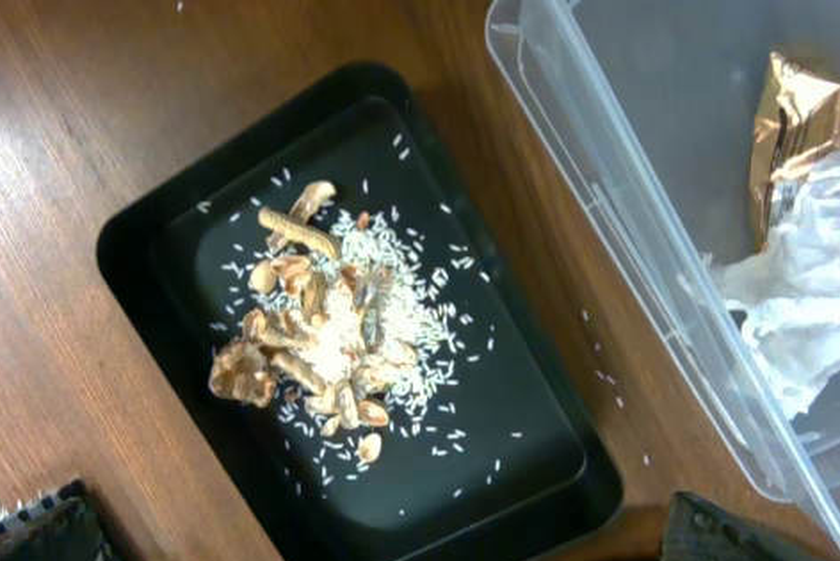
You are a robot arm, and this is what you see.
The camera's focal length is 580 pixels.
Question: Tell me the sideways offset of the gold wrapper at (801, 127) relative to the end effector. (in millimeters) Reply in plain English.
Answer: Seen from the wrist camera, the gold wrapper at (801, 127) is offset from the fingertips by 197 mm right.

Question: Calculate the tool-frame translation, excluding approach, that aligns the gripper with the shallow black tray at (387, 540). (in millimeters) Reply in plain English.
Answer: The in-plane displacement from the gripper axis to the shallow black tray at (387, 540) amounts to 1 mm right and 212 mm down.

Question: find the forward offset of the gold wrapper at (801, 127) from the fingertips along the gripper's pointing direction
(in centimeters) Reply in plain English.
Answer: Looking down the gripper's axis, the fingertips are behind the gold wrapper at (801, 127) by 21.3 cm.

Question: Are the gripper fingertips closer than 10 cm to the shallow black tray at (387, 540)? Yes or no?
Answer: No

